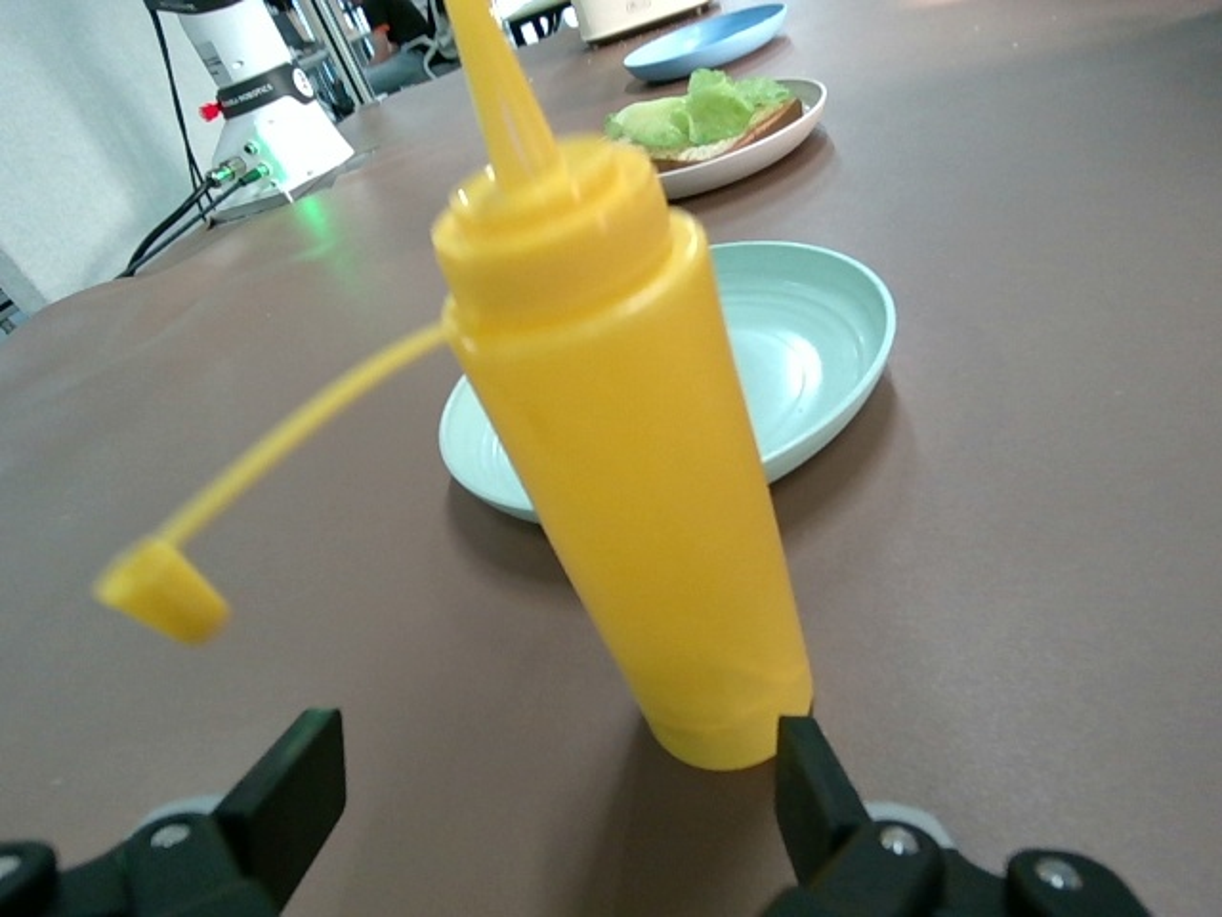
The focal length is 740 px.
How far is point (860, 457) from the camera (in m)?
0.268
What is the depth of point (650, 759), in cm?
20.3
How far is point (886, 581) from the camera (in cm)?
22.3
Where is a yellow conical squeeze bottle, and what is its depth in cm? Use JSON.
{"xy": [583, 319], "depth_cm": 10.9}
